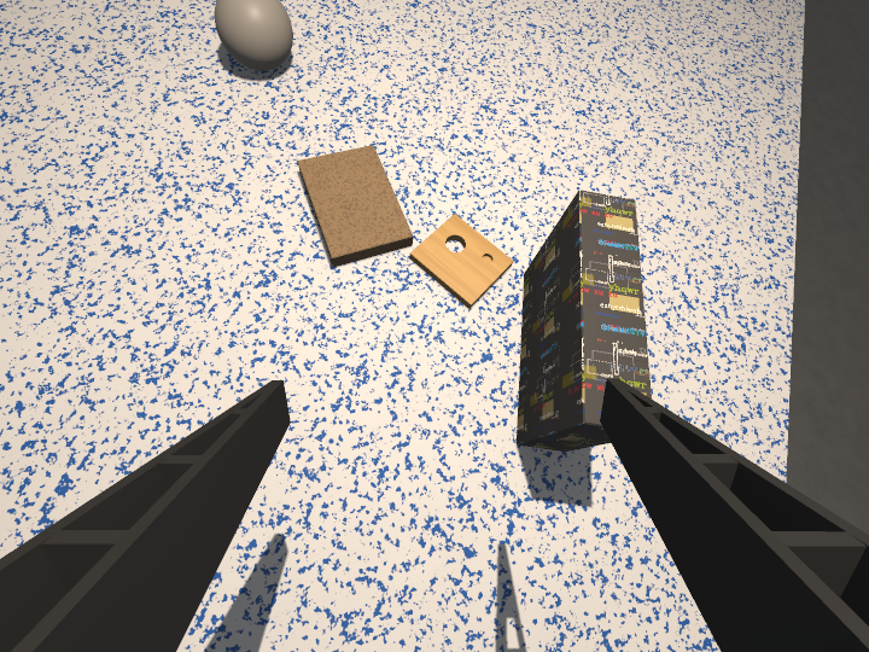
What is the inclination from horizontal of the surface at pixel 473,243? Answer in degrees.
0
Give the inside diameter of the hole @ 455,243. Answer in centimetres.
1.8
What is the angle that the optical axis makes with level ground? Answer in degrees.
67
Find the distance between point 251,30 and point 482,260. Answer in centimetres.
28.3
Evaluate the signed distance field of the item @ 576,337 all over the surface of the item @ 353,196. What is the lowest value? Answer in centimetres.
9.9
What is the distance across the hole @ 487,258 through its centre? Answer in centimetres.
0.9
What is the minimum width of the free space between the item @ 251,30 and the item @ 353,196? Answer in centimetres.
11.1
